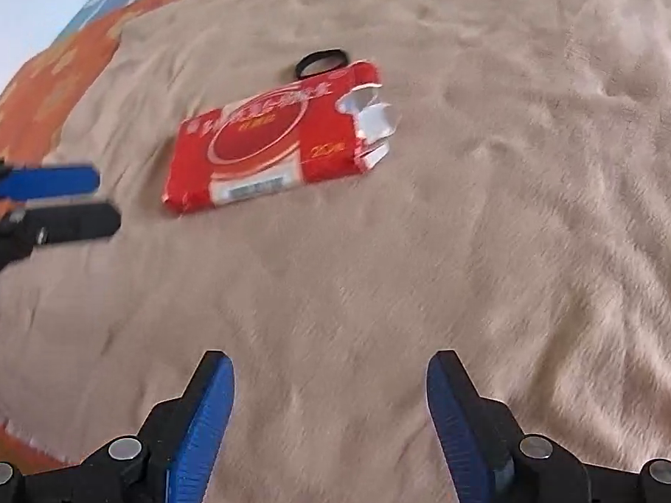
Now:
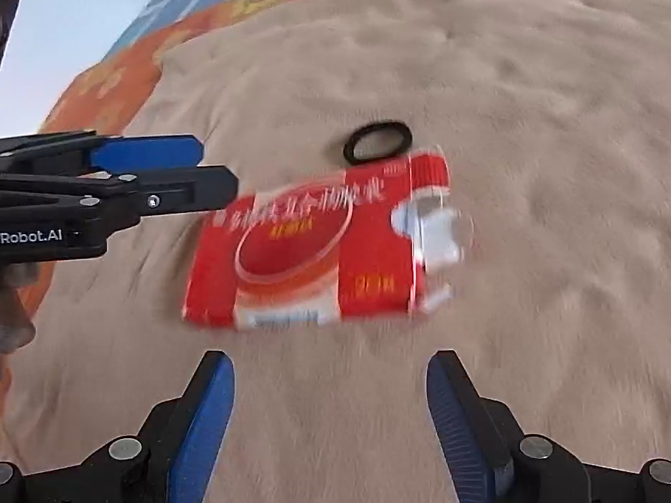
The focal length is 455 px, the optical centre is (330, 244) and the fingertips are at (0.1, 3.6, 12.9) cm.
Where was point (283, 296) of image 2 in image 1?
[252, 170]
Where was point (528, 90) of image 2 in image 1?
[441, 25]
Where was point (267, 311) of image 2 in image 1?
[239, 183]
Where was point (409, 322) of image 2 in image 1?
[356, 178]
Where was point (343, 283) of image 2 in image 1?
[303, 152]
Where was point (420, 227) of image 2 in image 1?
[359, 116]
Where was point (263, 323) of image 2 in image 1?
[236, 193]
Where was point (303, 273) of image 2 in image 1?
[268, 151]
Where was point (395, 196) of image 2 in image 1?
[340, 90]
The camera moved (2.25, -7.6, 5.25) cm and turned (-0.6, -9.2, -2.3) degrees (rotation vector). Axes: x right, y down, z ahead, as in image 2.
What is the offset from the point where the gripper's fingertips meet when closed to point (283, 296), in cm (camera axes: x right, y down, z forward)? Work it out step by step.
Same point in image 1: (252, 170)
Lens distortion: small
Corrected for the turn = (252, 170) rotated by (0.6, 9.2, 2.3) degrees = (329, 165)
Disparity in y = 165 - 296 = -131 px
Pixels from centre = 165 - 244 = -79 px
Depth = (focal length * move down - pixels from centre * move ahead) / disparity = (455 * (-7.6) - (-79) * 5.25) / (-131) = (-3458 - (-414.75)) / (-131) = -3043.25 / (-131) = 23.2 cm
Right of the camera = (x - centre x) * depth / focal length = (283 - 330) * 23.2 / 455 = -2.4 cm
Down from the camera = (y - centre y) * depth / focal length = (296 - 244) * 23.2 / 455 = 2.7 cm
Offset = (right, down, depth) - fingertips = (-2.4, 2.7, 23.2) - (0.1, 3.6, 12.9) = (-2.5, -0.9, 10.3) cm
Is that point where the fingertips would close? no
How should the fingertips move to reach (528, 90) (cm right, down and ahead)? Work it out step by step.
Same point in image 1: (441, 25)
Lens distortion: too large to triangulate
Depth ~ 23.9 cm
Right of the camera ~ 11.7 cm
Down from the camera ~ -9.1 cm
Offset = (right, down, depth) - fingertips = (11.7, -9.1, 23.9) - (0.1, 3.6, 12.9) = (11.6, -12.7, 11.0) cm
Is that point where the fingertips would close? no
